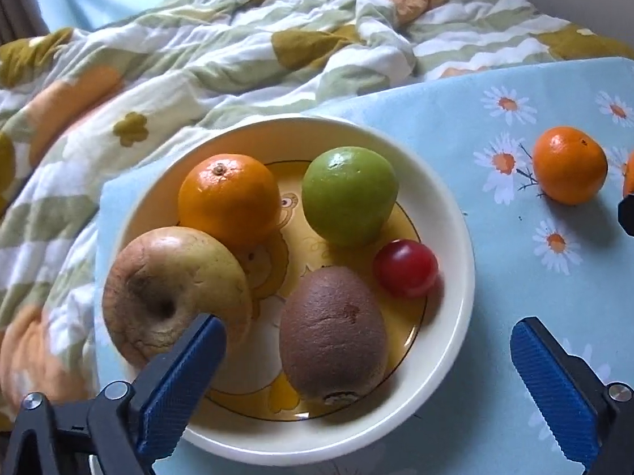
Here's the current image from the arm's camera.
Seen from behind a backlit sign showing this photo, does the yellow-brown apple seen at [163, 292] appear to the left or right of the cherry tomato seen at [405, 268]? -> right
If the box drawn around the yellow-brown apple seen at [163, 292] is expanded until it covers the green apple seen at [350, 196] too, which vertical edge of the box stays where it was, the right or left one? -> left
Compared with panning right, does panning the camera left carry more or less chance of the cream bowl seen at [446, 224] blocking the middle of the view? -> less
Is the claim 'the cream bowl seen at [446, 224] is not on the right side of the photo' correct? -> no
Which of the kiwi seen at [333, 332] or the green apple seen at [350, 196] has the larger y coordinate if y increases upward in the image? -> the green apple
